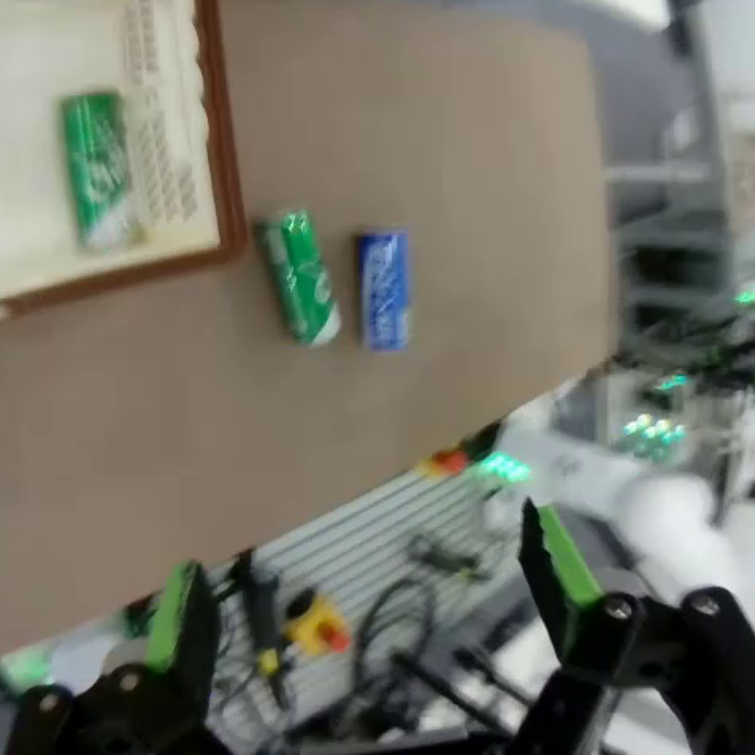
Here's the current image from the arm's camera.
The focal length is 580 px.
- length (the blue can): 12.8 cm.
- gripper opening for the blue can: 5.3 cm.
- the blue can camera range: 59.0 cm.
